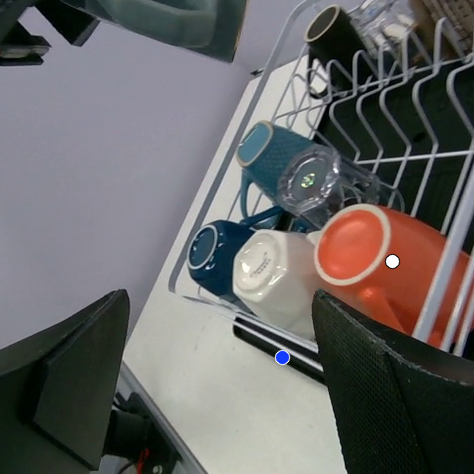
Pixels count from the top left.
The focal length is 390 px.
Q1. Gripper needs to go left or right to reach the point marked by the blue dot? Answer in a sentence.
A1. To line up with the point marked by the blue dot, the gripper must shift right.

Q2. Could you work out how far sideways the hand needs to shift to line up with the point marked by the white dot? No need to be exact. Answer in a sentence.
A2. The side-to-side move that centers the gripper on the point marked by the white dot is 10 cm right.

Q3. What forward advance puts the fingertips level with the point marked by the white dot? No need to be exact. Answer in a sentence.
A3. In the gripper's forward direction, the gap from the tips to the point marked by the white dot measures 5 cm.

